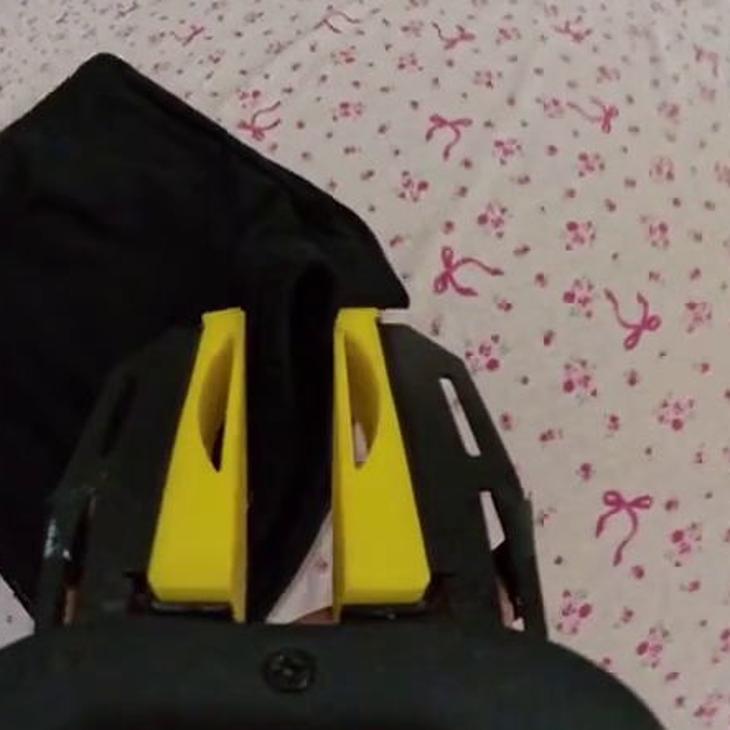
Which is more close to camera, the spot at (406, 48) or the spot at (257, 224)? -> The spot at (257, 224)
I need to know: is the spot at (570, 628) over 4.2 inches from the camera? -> Yes
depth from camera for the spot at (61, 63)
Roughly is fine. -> Approx. 12 inches
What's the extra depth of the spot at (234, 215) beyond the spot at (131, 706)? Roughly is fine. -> Approx. 7 inches
